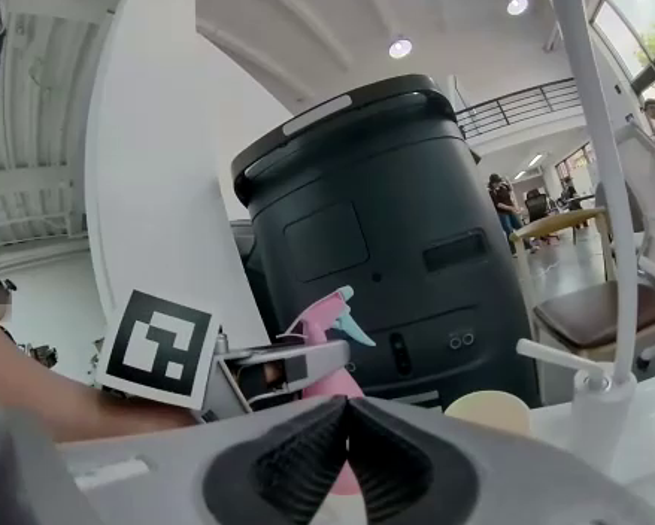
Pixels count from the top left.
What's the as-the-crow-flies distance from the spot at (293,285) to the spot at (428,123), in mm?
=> Approximately 426 mm
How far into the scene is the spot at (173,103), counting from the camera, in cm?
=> Approximately 40.6 cm
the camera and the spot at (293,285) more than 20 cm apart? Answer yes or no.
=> Yes
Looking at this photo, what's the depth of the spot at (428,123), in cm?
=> Approximately 38.1 cm
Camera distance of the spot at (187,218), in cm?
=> Approximately 38.4 cm
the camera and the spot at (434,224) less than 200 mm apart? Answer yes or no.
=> No
